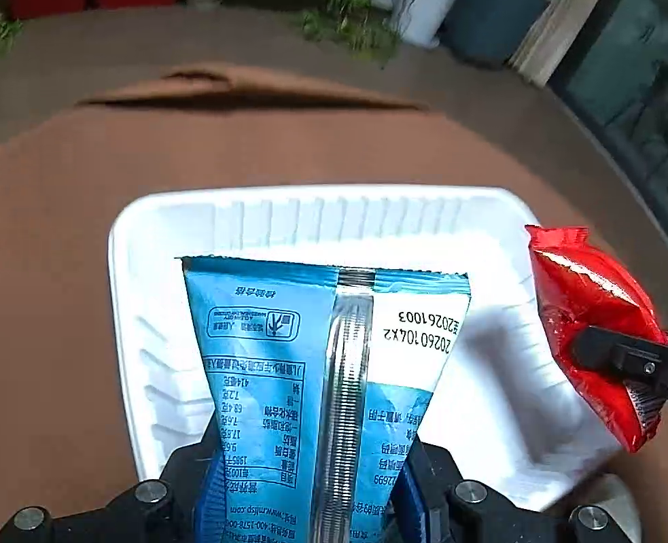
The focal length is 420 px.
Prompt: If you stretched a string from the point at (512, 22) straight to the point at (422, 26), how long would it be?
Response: 439 mm

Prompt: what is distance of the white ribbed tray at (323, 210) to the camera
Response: 269 mm

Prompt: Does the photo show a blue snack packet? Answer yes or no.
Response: yes

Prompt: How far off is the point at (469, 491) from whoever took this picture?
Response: 74 mm

